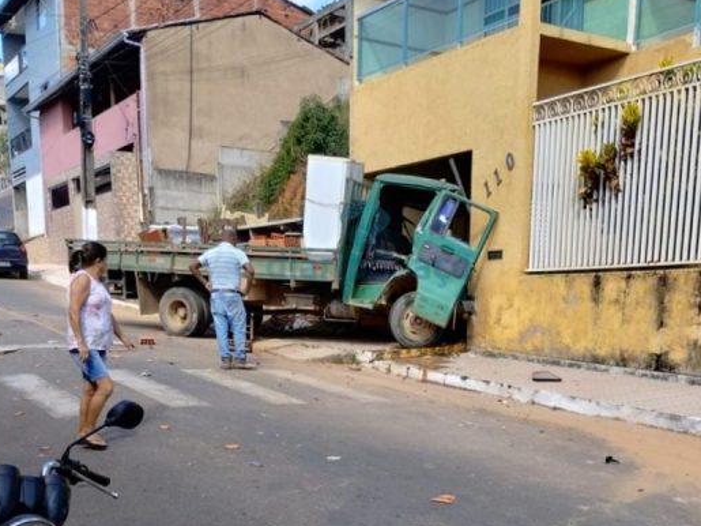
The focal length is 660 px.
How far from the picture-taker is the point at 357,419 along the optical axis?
6.07m

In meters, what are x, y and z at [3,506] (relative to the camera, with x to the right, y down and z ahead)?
(-0.92, 0.64, 1.78)

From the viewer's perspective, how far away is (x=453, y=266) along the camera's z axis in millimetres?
9325

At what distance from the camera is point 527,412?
684 cm

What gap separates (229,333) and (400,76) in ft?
18.1

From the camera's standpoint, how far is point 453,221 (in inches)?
390

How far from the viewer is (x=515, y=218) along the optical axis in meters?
9.36

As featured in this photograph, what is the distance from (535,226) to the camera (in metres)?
9.21

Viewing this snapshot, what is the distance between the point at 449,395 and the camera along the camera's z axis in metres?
7.56

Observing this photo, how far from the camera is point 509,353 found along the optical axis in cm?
932

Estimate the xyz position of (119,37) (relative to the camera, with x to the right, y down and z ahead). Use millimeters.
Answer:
(-7256, -7072, 20728)

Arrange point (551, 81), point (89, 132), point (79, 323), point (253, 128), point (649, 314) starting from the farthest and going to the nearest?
point (253, 128) > point (89, 132) > point (551, 81) > point (649, 314) > point (79, 323)

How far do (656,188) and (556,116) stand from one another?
5.95ft

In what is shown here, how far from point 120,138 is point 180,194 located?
11.2 ft

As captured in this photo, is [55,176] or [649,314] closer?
[649,314]

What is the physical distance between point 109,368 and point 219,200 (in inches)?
573

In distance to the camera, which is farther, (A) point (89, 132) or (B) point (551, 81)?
(A) point (89, 132)

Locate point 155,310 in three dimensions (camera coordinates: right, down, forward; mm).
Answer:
(-3398, 818, 11637)

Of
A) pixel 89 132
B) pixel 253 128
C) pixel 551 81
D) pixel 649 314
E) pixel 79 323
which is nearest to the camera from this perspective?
pixel 79 323

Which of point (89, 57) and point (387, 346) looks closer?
point (387, 346)

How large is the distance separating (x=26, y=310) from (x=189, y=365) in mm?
7072

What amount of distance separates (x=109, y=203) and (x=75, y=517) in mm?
19647

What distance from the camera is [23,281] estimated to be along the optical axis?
21.0 metres
